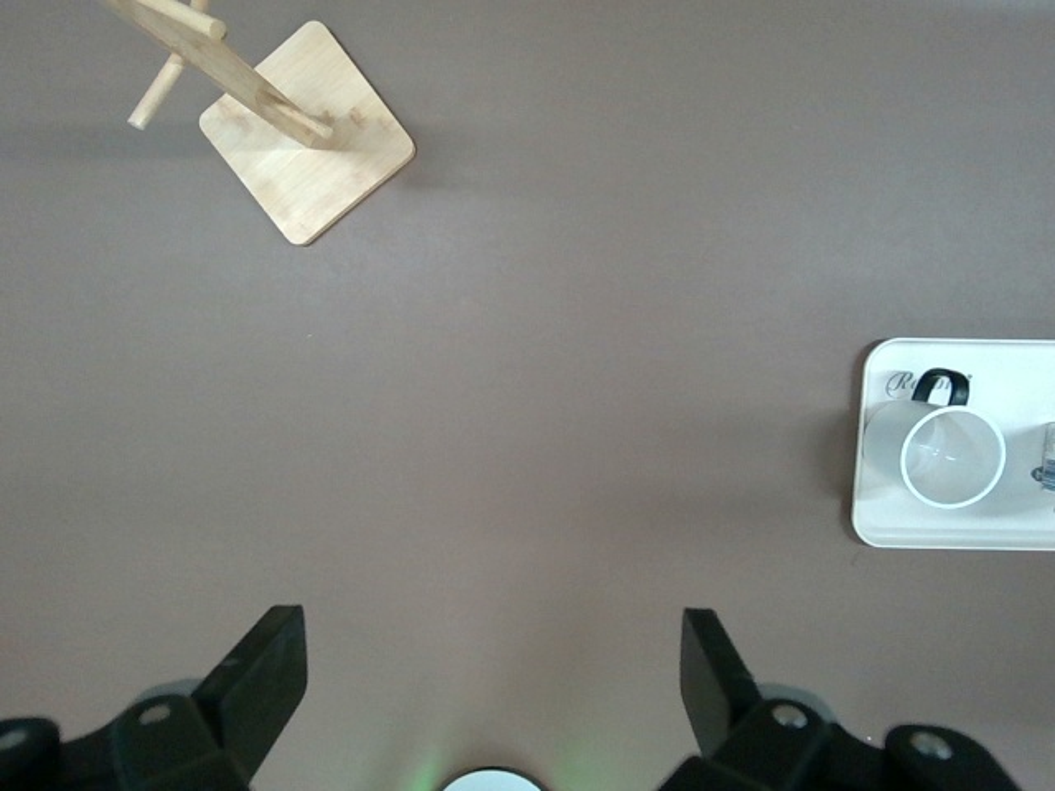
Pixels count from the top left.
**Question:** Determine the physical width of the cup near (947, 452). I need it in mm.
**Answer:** Roughly 95 mm.

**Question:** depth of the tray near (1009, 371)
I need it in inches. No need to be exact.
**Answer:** That's 26 in.

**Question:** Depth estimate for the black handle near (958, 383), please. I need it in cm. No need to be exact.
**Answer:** I'd estimate 64 cm.

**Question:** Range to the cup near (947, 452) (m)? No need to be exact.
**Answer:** That's 0.66 m.

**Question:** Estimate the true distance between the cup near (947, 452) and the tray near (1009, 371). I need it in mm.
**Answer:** roughly 104 mm

